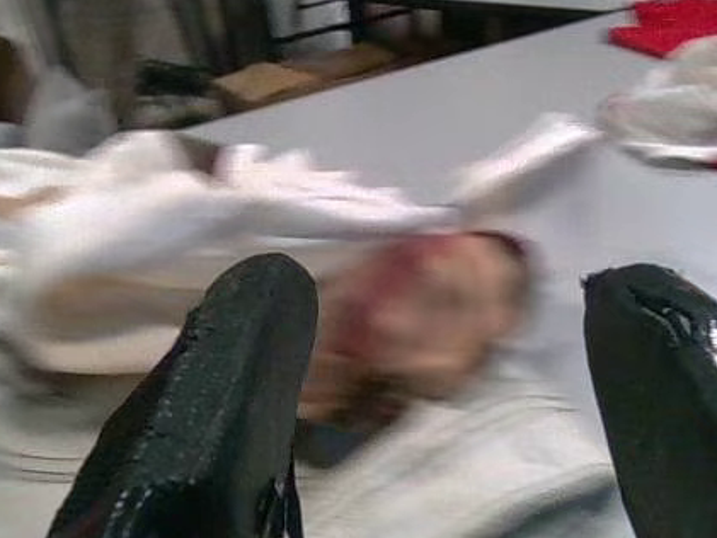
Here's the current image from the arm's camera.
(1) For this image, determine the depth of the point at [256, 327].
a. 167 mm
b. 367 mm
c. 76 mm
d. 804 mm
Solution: c. 76 mm
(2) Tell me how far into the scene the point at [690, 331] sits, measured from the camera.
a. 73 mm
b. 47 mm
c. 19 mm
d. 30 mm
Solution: a. 73 mm
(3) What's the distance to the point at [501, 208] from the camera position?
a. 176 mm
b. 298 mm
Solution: b. 298 mm
